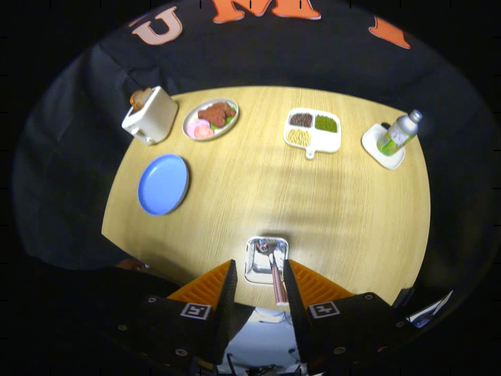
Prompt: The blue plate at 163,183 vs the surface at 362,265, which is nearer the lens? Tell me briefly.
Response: The surface at 362,265 is nearer the lens.

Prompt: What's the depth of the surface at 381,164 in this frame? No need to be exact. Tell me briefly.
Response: About 14 in from the camera.

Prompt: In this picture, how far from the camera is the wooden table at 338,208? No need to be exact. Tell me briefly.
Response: It's about 14 in away.

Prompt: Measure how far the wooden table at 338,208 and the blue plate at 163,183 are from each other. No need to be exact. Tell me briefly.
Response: It comes to 19 in.

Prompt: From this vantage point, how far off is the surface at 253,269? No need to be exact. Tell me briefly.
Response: Estimated at 13 in.

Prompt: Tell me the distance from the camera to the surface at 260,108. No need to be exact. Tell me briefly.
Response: Around 20 in.

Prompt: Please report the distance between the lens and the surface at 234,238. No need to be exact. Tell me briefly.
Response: 15 in from the camera.

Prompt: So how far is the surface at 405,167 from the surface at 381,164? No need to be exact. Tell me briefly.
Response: About 4 in apart.

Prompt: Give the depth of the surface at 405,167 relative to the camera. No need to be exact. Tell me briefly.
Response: Approximately 13 in.

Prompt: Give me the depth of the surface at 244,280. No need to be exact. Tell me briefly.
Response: It's 13 in away.

